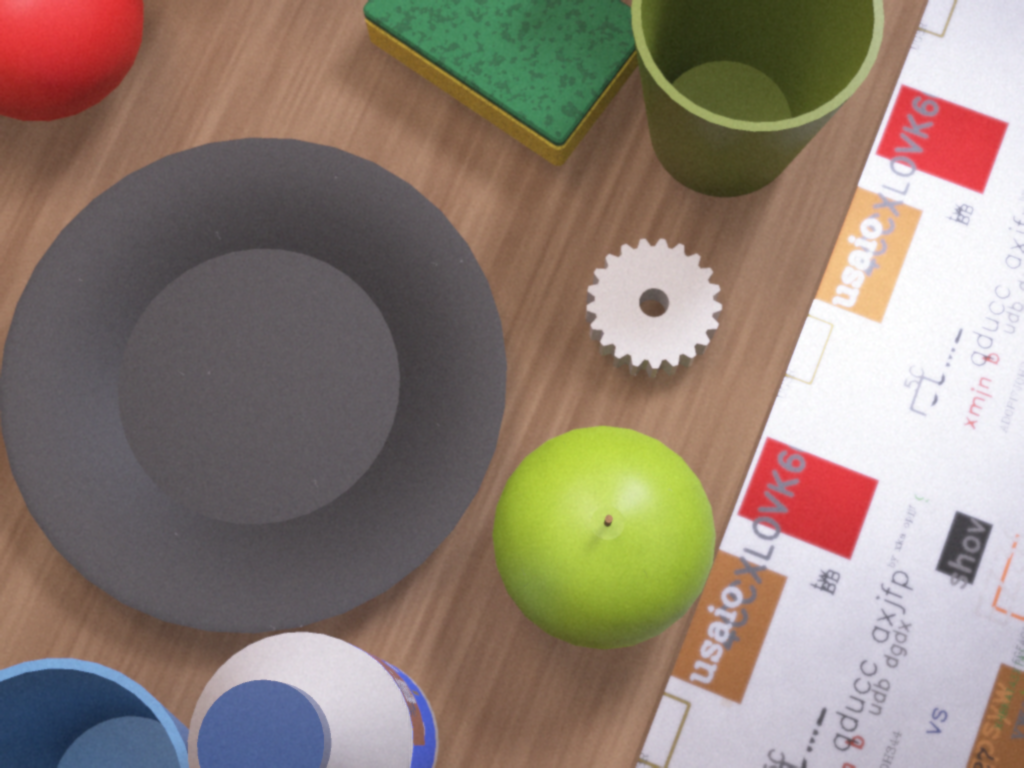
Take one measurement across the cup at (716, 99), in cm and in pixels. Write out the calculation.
Actual span ≈ 7.0 cm
Edge pixels: (644, 99), (848, 99)
Span in the image = 848 - 644 = 204 px
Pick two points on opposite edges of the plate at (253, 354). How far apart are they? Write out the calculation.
Actual span ≈ 18.3 cm
Edge pixels: (253, 137), (253, 632)
Span in the image = 632 - 137 = 495 px
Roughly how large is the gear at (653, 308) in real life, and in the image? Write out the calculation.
Actual span ≈ 4.9 cm
Edge pixels: (586, 308), (720, 308)
Span in the image = 720 - 586 = 134 px
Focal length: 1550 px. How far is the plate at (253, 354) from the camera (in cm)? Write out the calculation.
Depth = focal length × actual span / span in the image = 1550 × 18.3 / 495 = 57.3 cm
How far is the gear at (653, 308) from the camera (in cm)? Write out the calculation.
Depth = focal length × actual span / span in the image = 1550 × 4.9 / 134 = 56.7 cm
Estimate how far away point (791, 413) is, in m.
1.33
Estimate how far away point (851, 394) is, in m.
1.34
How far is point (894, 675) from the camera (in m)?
1.28
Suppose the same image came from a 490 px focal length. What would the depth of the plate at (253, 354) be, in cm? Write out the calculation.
Depth = focal length × actual span / span in the image = 490 × 18.3 / 495 = 18.1 cm
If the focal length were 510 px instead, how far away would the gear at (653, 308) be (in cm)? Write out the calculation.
Depth = focal length × actual span / span in the image = 510 × 4.9 / 134 = 18.6 cm
